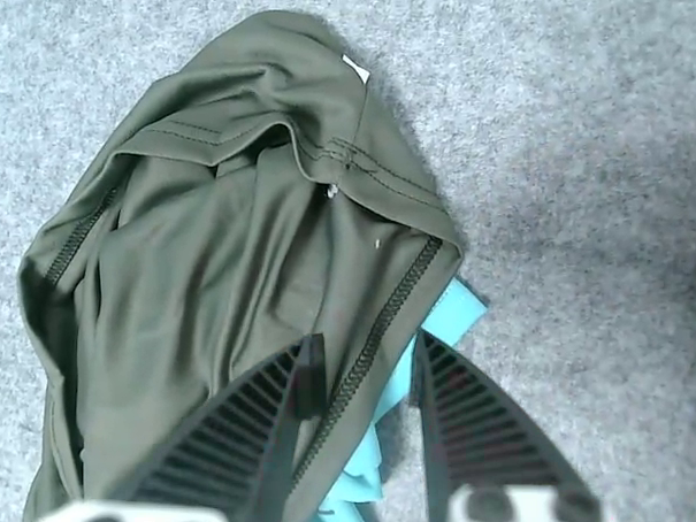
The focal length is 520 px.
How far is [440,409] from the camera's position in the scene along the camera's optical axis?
10.0 centimetres

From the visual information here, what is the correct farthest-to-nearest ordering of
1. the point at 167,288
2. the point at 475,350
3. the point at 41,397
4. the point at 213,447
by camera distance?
the point at 41,397
the point at 475,350
the point at 167,288
the point at 213,447

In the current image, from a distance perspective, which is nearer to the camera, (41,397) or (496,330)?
(496,330)

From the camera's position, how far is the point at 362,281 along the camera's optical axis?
0.195m

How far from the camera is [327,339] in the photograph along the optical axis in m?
0.189

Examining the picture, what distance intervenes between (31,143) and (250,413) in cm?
24.6

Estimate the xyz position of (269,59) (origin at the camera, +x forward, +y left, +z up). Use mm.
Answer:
(225, 34, 87)

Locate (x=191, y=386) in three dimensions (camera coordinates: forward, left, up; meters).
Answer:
(0.197, 0.059, -0.048)

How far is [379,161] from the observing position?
0.209m

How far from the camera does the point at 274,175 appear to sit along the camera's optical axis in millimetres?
205

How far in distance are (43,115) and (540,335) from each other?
269 millimetres

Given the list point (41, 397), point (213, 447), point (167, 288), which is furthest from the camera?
point (41, 397)

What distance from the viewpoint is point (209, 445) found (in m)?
0.092

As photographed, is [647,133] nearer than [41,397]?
Yes

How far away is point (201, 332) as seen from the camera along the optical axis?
200mm

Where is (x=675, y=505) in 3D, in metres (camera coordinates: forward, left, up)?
(0.198, -0.126, -0.094)

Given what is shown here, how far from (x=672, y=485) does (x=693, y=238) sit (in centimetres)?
9.6

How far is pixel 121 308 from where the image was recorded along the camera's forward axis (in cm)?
19.5

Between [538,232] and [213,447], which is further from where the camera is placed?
[538,232]

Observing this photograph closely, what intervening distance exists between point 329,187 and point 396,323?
0.061m

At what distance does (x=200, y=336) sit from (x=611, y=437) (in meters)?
0.165

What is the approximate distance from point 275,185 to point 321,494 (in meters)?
0.118

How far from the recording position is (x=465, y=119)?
22.3 centimetres
